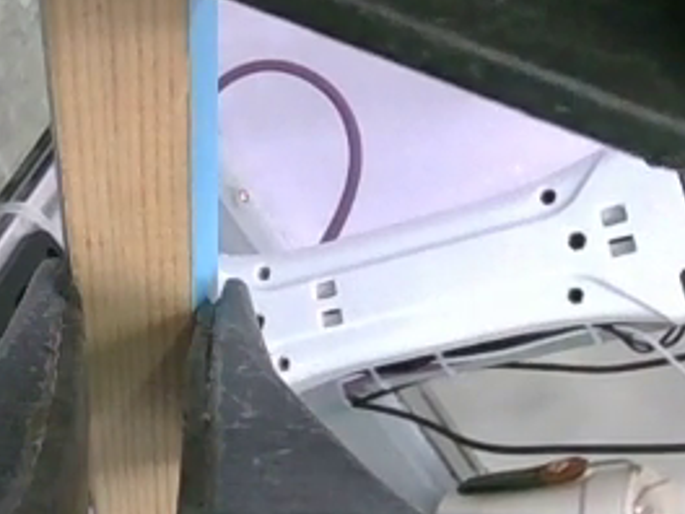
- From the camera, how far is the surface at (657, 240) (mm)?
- About 386 mm
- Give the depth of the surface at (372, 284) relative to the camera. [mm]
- About 420 mm
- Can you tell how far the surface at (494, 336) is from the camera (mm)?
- About 413 mm
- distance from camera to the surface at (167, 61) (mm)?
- About 105 mm
